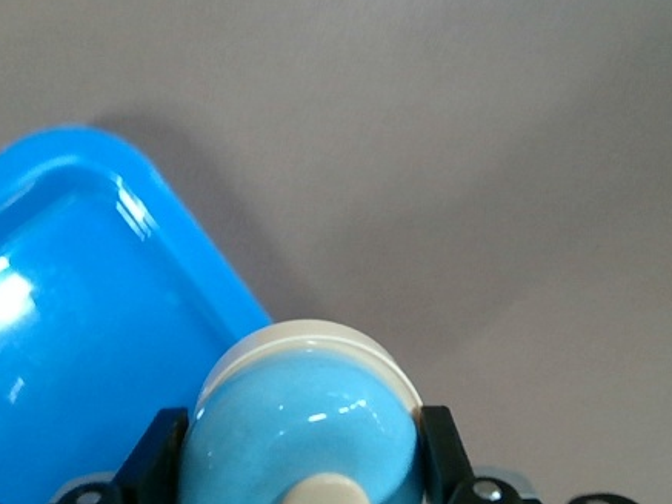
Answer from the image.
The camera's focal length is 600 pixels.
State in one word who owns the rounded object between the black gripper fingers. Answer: Unknown
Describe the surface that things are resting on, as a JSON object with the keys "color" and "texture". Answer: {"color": "grey", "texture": "smooth and plain"}
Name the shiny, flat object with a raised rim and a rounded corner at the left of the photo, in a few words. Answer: A blue plastic tray
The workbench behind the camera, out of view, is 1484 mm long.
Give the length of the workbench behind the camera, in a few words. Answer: 1484 mm
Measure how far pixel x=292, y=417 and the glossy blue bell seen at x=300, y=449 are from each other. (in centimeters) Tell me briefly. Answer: From pixel x=292, y=417 to the glossy blue bell seen at x=300, y=449 it is 0.7 centimetres.
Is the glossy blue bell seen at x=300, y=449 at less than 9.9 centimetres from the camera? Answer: No
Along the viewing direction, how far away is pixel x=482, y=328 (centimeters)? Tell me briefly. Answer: Pixel x=482, y=328 is at a depth of 27.3 centimetres.
